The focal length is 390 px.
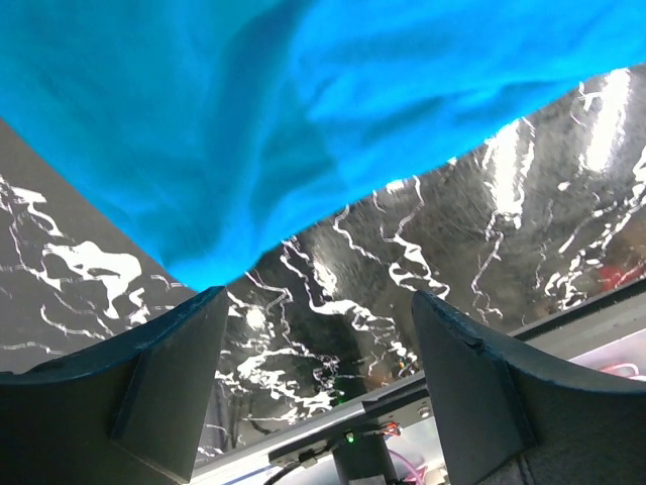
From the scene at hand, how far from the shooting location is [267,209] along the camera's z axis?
16.6cm

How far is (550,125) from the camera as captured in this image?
0.20m

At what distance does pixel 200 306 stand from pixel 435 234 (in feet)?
0.52

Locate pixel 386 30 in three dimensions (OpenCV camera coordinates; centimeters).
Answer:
(2.2, -7.5, 13.6)

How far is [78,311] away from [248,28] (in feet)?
0.54

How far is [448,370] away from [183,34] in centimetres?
12.4

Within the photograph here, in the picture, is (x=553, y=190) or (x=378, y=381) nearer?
(x=553, y=190)

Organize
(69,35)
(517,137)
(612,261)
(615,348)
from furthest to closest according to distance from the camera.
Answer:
(615,348) → (612,261) → (517,137) → (69,35)

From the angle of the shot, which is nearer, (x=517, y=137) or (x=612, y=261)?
(x=517, y=137)

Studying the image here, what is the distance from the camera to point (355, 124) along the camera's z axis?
15.8 cm

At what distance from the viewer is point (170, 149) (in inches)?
5.61

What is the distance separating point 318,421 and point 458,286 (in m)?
0.23

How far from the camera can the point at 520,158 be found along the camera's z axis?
8.13 inches

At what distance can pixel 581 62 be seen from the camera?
154mm

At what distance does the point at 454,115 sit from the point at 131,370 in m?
0.15

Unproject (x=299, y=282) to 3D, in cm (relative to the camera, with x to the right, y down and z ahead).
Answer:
(-1.5, 2.1, 23.2)

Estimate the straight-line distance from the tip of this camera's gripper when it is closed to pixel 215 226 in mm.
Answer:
54

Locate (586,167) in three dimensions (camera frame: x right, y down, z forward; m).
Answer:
(0.153, -0.046, 0.228)

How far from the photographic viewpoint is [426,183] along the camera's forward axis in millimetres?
201

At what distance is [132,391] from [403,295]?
0.723ft

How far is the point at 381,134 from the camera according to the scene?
6.30 inches

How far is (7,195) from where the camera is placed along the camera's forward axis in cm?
14.5

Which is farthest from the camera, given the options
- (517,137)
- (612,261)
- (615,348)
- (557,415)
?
(615,348)

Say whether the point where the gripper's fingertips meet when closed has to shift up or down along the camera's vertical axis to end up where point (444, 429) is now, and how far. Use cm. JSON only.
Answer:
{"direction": "down", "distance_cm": 3.3}

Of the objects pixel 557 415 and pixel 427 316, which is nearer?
pixel 557 415

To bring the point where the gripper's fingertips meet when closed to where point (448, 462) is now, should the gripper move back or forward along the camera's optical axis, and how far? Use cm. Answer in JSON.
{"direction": "back", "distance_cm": 4.2}

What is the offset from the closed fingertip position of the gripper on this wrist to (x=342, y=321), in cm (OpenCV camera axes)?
(1.5, 3.4, 13.0)
